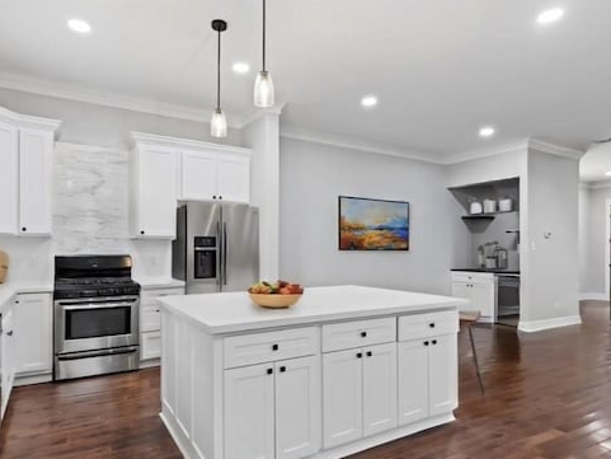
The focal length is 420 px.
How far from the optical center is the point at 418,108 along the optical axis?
502 centimetres

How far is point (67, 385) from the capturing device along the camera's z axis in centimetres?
358

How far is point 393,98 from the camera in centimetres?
467

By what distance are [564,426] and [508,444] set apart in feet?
1.94

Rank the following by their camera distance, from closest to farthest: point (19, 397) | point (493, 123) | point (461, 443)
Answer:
point (461, 443)
point (19, 397)
point (493, 123)

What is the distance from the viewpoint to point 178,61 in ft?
11.9

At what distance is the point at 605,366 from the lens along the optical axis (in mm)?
4512

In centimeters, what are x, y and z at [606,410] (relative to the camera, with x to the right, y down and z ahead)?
(228, 137, 334)

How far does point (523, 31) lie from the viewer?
319cm

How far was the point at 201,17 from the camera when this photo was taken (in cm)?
295

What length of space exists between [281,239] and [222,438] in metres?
3.72

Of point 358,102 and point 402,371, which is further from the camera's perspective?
point 358,102

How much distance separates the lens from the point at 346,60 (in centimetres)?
369

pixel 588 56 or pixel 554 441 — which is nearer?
pixel 554 441

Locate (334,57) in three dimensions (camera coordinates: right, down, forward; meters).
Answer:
(0.24, -1.47, 3.63)

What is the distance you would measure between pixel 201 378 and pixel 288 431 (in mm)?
546

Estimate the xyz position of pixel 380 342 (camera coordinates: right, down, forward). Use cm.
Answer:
(46, 70, 263)

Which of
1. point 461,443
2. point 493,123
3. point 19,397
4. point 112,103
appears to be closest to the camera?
point 461,443

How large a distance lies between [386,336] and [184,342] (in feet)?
4.07

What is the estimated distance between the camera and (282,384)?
7.29 ft

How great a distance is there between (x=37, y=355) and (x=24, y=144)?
1.89 m

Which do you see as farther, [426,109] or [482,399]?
[426,109]

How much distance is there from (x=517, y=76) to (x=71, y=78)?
13.9ft
